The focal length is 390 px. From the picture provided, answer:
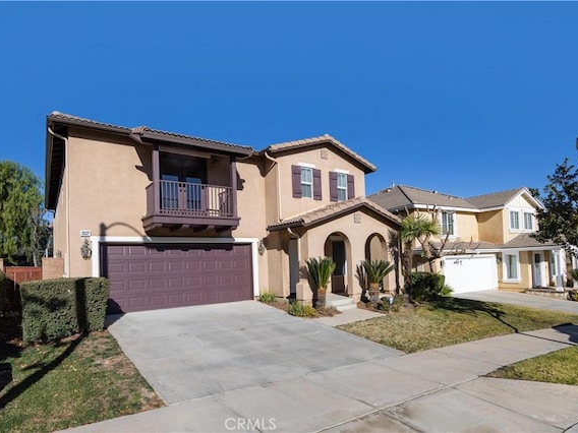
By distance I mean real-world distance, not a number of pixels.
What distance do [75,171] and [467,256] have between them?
21.3 metres

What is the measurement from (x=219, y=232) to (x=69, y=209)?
509 cm

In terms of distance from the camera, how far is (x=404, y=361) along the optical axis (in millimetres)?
8715

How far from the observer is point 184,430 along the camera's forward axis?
5.06 metres

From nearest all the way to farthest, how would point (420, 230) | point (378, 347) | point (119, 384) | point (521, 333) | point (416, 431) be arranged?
point (416, 431) → point (119, 384) → point (378, 347) → point (521, 333) → point (420, 230)

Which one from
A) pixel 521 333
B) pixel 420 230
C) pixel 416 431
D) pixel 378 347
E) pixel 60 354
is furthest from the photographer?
pixel 420 230

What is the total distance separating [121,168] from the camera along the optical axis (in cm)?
1297

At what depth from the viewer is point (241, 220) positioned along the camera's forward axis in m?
15.7

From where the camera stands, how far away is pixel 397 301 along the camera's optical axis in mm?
14983

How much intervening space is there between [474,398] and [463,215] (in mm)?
21288

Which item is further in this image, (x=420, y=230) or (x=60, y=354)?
(x=420, y=230)

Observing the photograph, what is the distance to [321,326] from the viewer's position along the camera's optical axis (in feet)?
38.7

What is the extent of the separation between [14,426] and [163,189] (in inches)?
363

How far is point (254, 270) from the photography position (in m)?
15.7

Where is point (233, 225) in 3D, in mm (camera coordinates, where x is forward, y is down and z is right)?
(14102, 317, -2035)

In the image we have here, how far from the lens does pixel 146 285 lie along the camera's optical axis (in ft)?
42.8

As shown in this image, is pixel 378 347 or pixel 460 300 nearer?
pixel 378 347

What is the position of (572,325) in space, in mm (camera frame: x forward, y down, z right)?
(13819, 3874, 10034)

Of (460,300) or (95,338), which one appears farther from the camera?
(460,300)

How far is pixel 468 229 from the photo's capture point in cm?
2593

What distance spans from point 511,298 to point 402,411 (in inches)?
718

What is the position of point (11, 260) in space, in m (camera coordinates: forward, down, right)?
(29.97, 3.48, -21.80)

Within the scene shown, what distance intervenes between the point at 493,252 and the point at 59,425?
2540cm
